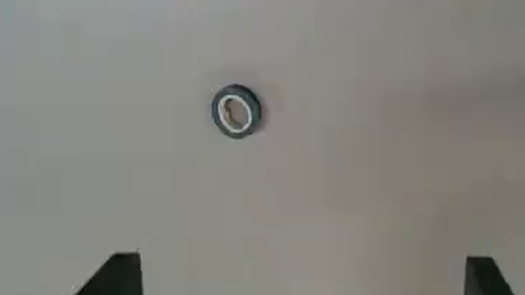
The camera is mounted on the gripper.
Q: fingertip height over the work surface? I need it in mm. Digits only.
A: 428
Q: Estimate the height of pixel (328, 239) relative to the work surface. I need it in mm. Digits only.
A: 0
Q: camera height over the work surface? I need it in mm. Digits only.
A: 569
